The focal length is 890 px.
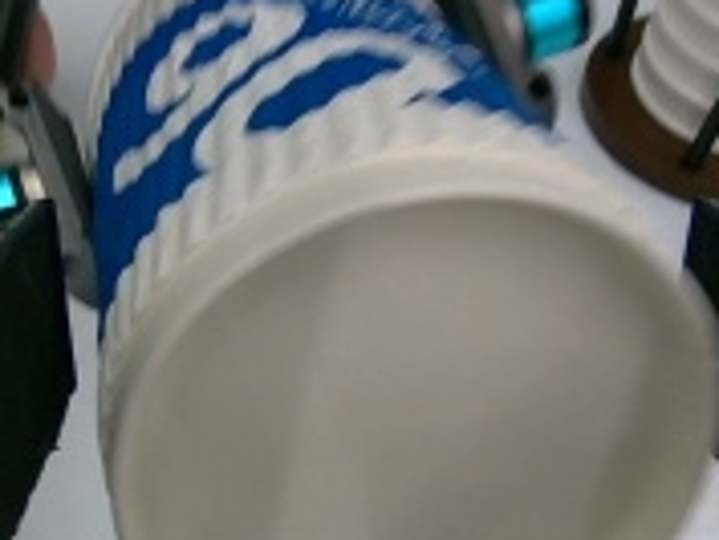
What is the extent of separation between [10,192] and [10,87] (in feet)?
0.056

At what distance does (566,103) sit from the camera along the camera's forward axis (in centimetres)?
35.8

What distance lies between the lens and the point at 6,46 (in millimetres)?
140

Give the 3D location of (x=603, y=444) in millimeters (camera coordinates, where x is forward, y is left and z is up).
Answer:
(87, -24, -17)

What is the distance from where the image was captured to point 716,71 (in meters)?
0.306

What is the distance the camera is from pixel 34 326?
96mm

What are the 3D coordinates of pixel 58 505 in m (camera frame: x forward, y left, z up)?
(0.234, 0.082, -0.064)

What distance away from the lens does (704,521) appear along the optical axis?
9.78 inches

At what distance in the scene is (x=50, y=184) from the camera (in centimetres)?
14.3

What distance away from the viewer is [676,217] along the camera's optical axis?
321 millimetres

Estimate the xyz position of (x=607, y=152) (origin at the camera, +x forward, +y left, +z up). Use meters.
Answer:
(0.340, -0.092, 0.044)

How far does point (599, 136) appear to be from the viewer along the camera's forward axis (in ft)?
1.124

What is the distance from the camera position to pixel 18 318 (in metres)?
0.092
